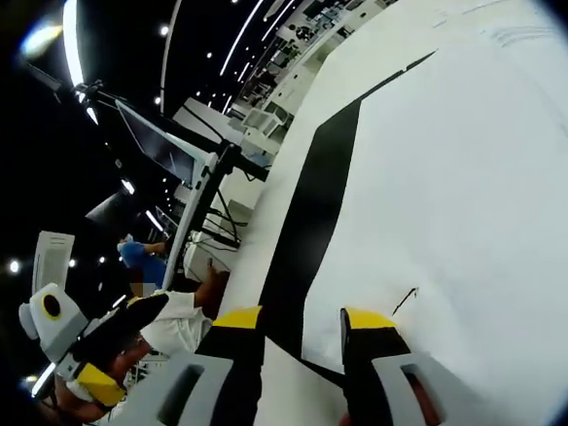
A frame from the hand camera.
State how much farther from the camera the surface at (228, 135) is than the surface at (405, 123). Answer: The additional distance from the camera to the surface at (228, 135), beyond the surface at (405, 123), is 3947 millimetres.
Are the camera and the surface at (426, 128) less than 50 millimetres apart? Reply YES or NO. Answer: NO.
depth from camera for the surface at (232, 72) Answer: The distance from the camera to the surface at (232, 72) comes out to 4383 millimetres.
